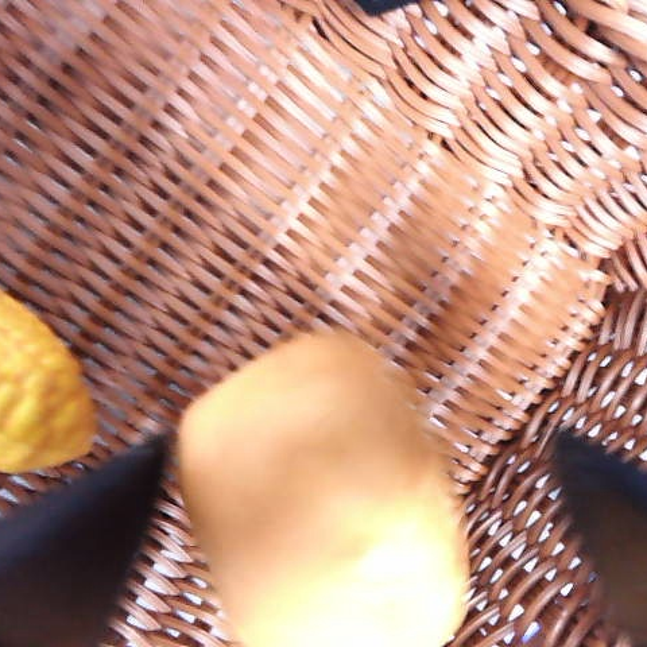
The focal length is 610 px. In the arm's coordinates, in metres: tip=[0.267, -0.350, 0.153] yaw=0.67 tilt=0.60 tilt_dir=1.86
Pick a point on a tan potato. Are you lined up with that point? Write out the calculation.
Tan potato: pixel (326, 500)
Spot straight below the gripper: (361, 448)
Offset right in the picture ≈ -0.013 m
Offset up in the picture ≈ -0.008 m
Picture right, in the arm's axes = (cos(yaw), sin(yaw)) = (cos(0.67), sin(0.67)) = (0.784, 0.621)
Picture up, in the arm's axes = (-sin(yaw), cos(yaw)) = (-0.621, 0.784)
Move = offset right * picture right + offset up * picture up = -0.013 * (0.784, 0.621) + (-0.008) * (-0.621, 0.784) = (-0.005, -0.014) m
Goal = tip + move = (0.267, -0.350) + (-0.005, -0.014) = (0.262, -0.364) m
Length of the move = sqrt((-0.005)^2 + (-0.014)^2) = 0.015 m
Lined up (within 0.02 m)? 0.015 < 0.02, so yes
